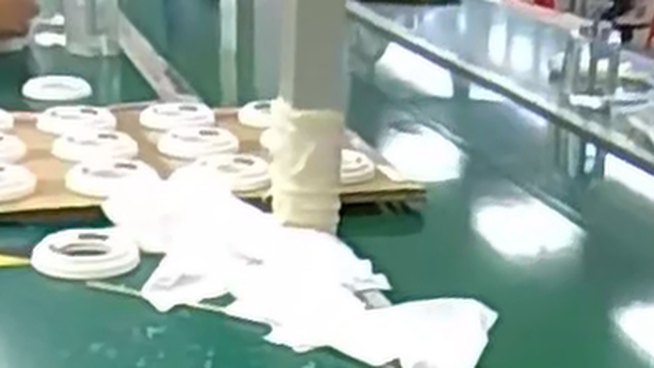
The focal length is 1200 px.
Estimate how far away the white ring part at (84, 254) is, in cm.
86.7
